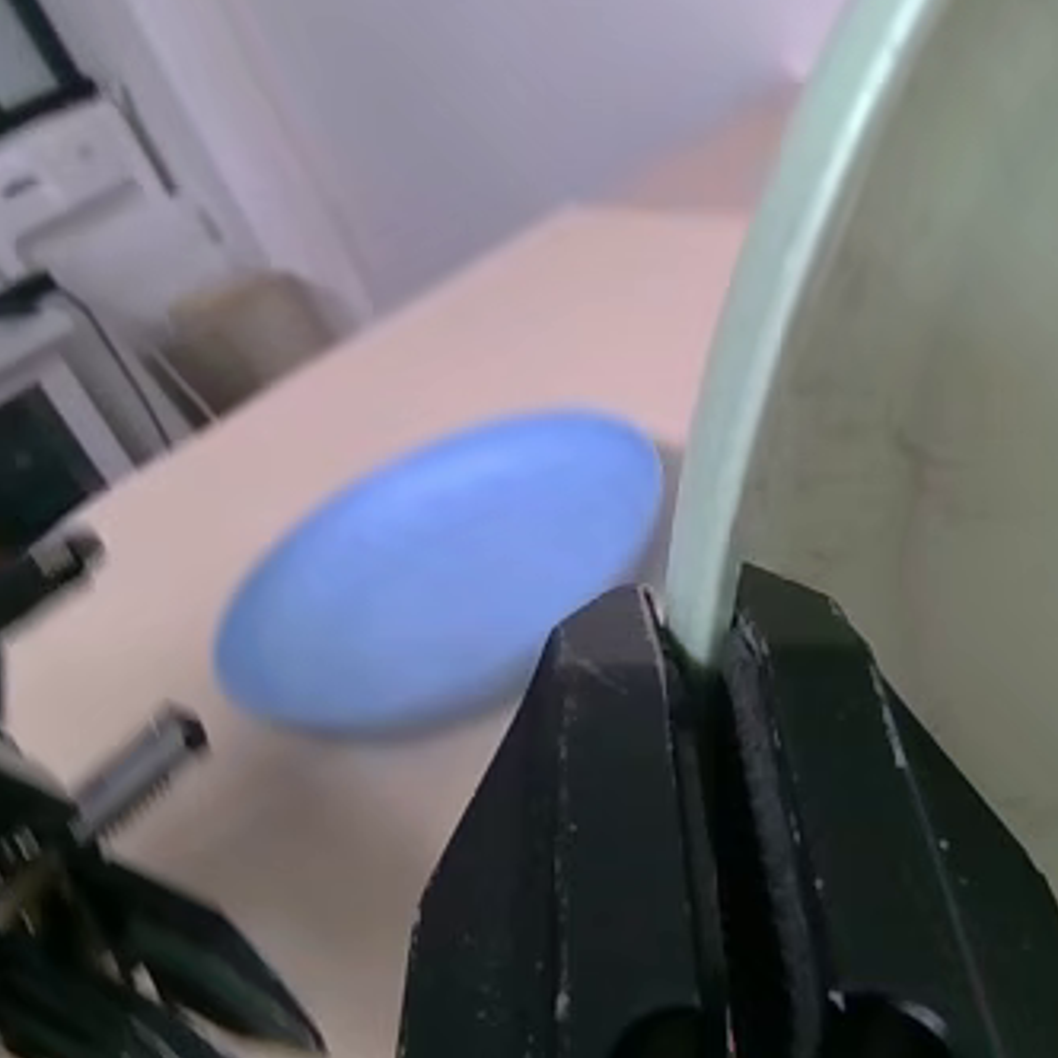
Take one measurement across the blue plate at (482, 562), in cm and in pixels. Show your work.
Physical size ≈ 18.5 cm
Edge pixels: (225, 691), (661, 473)
Size in pixels = sqrt((661 - 225)^2 + (691 - 473)^2) = 487 px
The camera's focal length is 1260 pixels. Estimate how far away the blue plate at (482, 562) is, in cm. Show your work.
Depth = focal length * physical size / size in pixels = 1260 * 18.5 / 487 = 47.9 cm
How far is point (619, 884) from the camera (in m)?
0.063
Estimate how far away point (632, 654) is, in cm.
7.7
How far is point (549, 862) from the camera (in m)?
0.065
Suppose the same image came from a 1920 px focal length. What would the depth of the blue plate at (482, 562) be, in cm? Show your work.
Depth = focal length * physical size / size in pixels = 1920 * 18.5 / 487 = 72.9 cm
